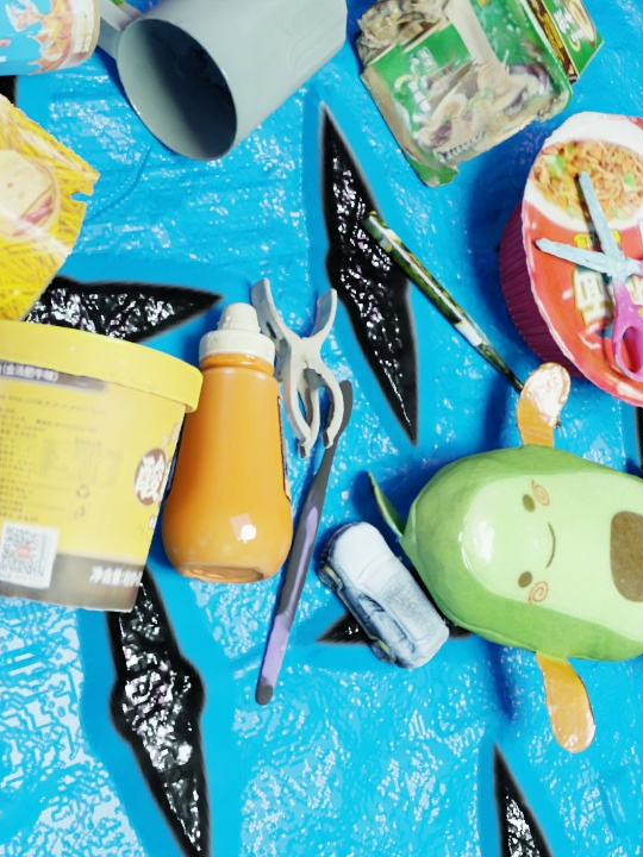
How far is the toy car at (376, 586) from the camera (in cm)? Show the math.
Edges: (334, 532), (428, 662)
Real size ≈ 9.0 cm
Size in pixels = sqrt((428 - 334)^2 + (662 - 532)^2) = 160 px
Focal length ≈ 1090 px
Depth = focal length * real size / size in pixels = 1090 * 9.0 / 160 = 61.3 cm
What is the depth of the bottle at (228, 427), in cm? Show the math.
Edges: (228, 305), (226, 582)
Real size ≈ 14.5 cm
Size in pixels = sqrt((228 - 226)^2 + (582 - 305)^2) = 277 px
Depth = focal length * real size / size in pixels = 1090 * 14.5 / 277 = 57.1 cm
